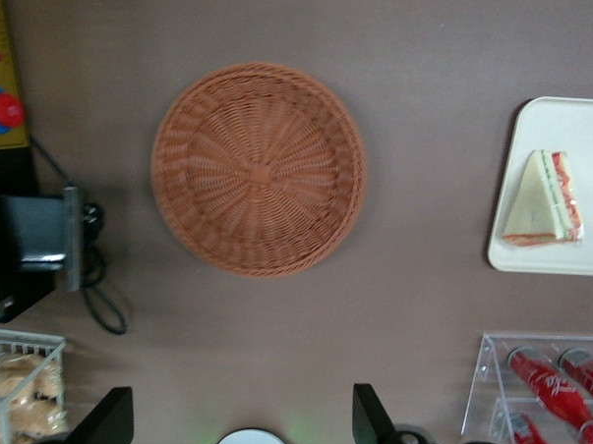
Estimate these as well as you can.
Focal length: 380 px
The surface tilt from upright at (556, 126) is 90 deg.
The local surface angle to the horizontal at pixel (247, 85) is 52 deg.
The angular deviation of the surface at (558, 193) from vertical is 37 deg.
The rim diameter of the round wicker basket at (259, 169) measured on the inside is 278 mm.
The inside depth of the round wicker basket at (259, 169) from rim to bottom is 45 mm.
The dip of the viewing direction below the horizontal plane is 75 deg.
